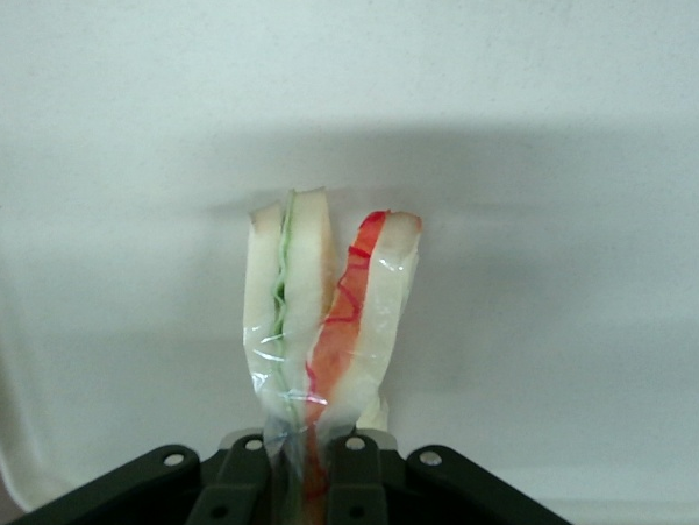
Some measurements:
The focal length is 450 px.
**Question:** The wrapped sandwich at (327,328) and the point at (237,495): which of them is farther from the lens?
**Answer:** The wrapped sandwich at (327,328) is farther.

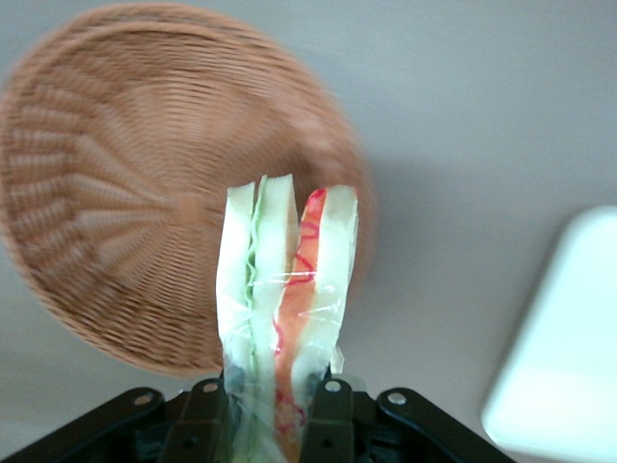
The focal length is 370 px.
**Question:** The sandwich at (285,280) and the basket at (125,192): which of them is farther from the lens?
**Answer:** The basket is farther.

